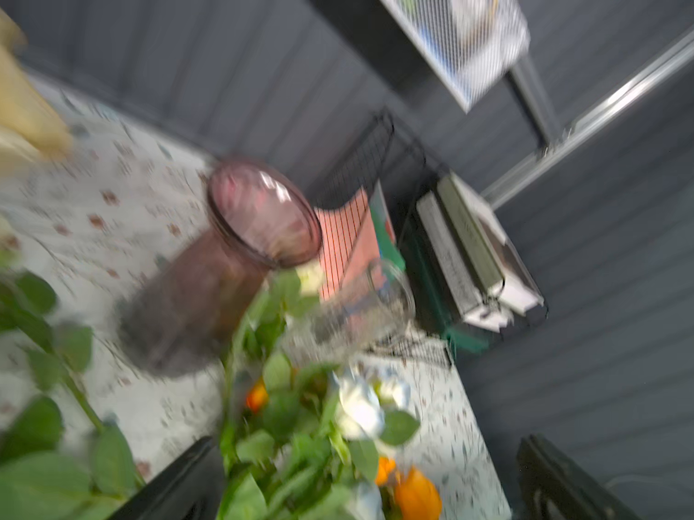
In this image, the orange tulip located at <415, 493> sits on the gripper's right.
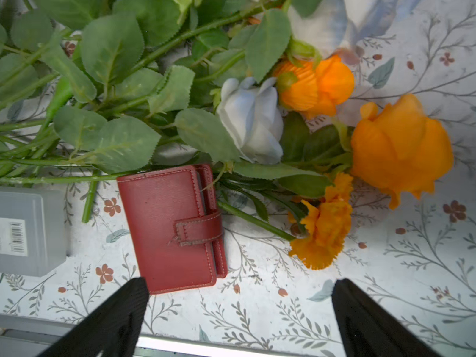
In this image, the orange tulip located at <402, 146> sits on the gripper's right.
